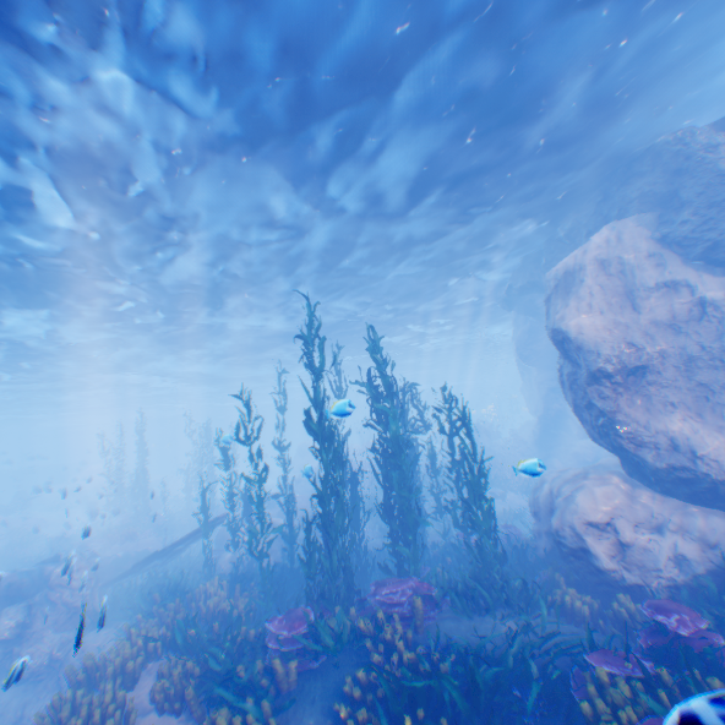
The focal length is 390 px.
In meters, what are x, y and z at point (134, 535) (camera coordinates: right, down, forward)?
(-12.50, 9.45, 21.69)

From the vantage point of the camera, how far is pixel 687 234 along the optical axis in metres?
11.1

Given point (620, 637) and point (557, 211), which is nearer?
point (620, 637)

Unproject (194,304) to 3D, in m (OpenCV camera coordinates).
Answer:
(-8.70, -3.04, 20.22)

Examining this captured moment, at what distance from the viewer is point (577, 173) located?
1311 centimetres

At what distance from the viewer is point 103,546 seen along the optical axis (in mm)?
22355

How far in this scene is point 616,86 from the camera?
31.7ft

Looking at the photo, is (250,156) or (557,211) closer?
(250,156)

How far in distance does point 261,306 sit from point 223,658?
16.7m

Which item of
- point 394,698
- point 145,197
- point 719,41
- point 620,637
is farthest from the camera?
point 145,197

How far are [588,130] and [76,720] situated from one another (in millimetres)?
17618

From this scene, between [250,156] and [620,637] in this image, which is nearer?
[620,637]

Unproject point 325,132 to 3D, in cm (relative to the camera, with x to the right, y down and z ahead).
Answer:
(-96, -591, 995)

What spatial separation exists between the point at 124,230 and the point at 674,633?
55.8 ft

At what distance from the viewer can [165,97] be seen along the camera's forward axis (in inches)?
330

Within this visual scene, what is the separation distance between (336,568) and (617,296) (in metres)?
10.5

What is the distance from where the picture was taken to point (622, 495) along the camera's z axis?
9.21m

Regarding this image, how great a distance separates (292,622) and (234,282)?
1427 cm

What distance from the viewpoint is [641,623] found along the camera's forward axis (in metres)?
6.98

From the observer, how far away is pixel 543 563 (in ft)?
34.5

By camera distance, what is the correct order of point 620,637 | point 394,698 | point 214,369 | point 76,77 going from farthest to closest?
point 214,369 > point 76,77 > point 620,637 > point 394,698

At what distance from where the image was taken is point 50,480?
28.9m

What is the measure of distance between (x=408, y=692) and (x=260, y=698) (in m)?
3.07
